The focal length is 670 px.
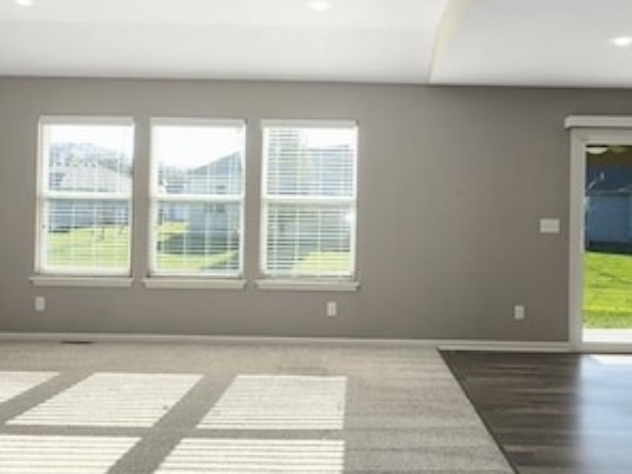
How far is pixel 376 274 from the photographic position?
6317 millimetres

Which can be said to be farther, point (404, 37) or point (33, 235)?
point (33, 235)

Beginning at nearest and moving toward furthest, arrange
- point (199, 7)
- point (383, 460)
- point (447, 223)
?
point (383, 460), point (199, 7), point (447, 223)

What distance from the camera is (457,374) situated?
513 centimetres

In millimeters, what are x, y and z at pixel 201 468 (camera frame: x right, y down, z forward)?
(-517, 1066, 3188)

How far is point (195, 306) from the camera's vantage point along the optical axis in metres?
6.49

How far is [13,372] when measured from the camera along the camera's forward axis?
17.1 ft

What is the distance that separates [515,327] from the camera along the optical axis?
6193mm

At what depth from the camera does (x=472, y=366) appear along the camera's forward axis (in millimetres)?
5456

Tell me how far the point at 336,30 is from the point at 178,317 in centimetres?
302

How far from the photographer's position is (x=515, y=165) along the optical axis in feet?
20.3

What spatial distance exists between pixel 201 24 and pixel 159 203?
6.12ft

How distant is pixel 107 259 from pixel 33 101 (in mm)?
1641

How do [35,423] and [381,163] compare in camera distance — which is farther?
[381,163]

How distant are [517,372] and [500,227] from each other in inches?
60.0

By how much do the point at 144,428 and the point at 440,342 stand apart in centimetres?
324

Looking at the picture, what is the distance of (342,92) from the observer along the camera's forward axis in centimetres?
634

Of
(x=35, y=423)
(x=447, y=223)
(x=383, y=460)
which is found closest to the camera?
(x=383, y=460)

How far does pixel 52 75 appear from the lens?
6519 millimetres

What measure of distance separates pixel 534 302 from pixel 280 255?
7.99 ft

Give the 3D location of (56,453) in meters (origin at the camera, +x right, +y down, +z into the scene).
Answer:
(-1.24, 1.04, 3.39)

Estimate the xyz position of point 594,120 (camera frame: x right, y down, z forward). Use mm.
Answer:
(2583, -1077, 6017)
